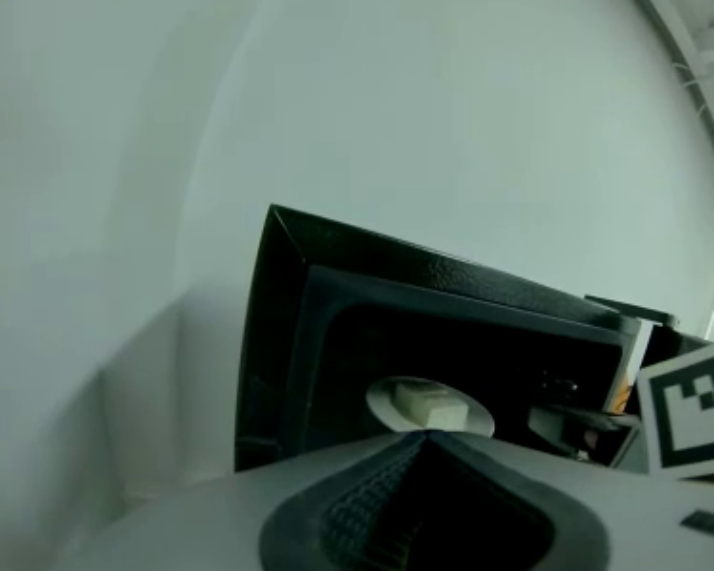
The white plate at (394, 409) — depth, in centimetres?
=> 29.1cm
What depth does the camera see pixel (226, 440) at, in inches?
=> 23.0in
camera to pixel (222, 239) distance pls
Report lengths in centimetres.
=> 53.4cm
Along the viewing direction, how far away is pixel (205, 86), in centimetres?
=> 47.1cm
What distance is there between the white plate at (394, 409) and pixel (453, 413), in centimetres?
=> 6.4cm
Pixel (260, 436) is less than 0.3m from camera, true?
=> Yes
